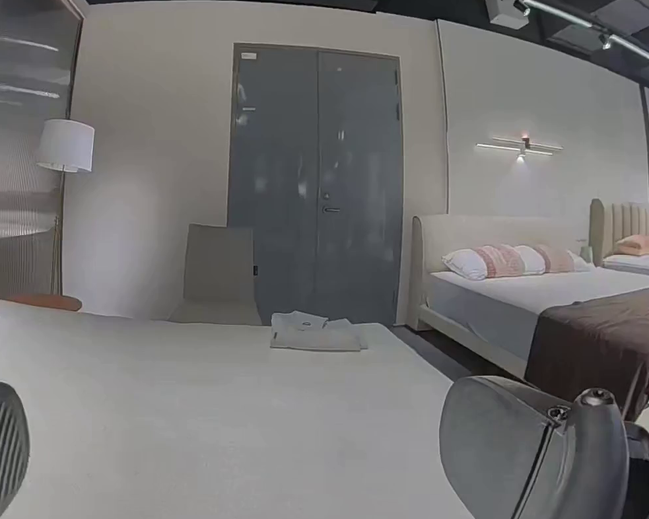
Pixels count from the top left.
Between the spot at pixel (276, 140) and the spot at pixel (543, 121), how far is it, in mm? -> 2831 mm.
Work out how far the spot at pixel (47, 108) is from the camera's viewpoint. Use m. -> 2.061 m.
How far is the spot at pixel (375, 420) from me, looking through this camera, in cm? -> 76.6 cm.
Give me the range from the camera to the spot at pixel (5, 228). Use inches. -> 67.5 in.
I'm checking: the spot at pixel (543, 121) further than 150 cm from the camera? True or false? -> True.
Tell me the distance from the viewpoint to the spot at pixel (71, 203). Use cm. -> 245.6 cm.
